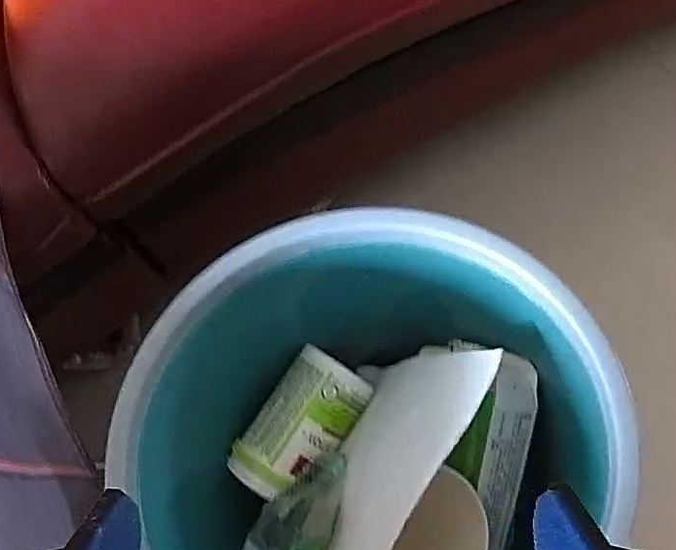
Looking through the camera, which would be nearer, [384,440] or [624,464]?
[624,464]

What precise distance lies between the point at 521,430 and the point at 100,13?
0.45m

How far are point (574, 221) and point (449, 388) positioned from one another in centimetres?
54.4

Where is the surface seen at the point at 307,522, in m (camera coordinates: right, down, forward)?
(-0.015, 0.120, 0.275)

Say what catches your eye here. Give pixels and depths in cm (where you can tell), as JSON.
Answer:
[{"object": "green carton", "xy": [504, 452], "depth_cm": 29.6}, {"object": "teal bin", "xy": [614, 412], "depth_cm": 22.3}, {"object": "green-labelled canister", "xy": [303, 418], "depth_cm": 33.2}, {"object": "crumpled clear wrapper", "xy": [293, 539]}, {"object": "paper cup", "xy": [439, 539], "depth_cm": 27.1}, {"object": "white paper sheet", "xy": [406, 462], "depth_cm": 25.8}]

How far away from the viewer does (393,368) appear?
1.182 feet

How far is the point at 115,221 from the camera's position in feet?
1.77

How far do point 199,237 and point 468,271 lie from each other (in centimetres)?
39.4

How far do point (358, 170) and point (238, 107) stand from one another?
0.680 ft

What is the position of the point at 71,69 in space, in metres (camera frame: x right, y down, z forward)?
(-0.215, -0.172, 0.437)

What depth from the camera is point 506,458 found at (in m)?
0.30

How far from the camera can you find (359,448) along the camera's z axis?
307 millimetres

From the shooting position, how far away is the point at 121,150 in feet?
1.45

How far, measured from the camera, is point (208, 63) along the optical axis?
440mm

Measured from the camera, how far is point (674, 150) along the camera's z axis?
0.76 metres

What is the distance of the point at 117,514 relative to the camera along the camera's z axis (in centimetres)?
9.9

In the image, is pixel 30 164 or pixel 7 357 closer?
pixel 7 357

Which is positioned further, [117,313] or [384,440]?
[117,313]
